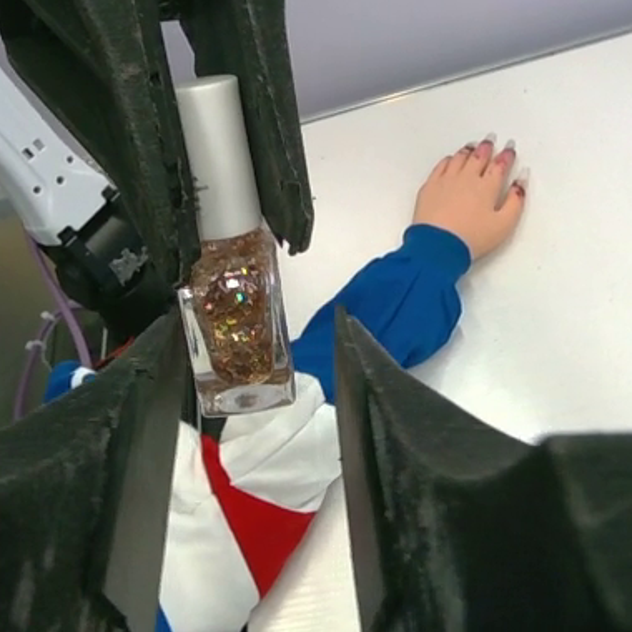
Prompt: What is the fingertip distance to the sleeve at (401, 296)?
[A] 99.8 inches
[B] 51.3 inches
[C] 26.3 inches
[D] 13.5 inches
Response: [D]

Prompt: What is the fingertip distance to the white cap at (208, 102)?
[A] 4.3 inches
[B] 2.2 inches
[C] 8.1 inches
[D] 15.5 inches
Response: [B]

Prompt: What is the fingertip distance to the glitter polish bottle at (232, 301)?
[A] 1.1 inches
[B] 0.6 inches
[C] 0.4 inches
Response: [A]

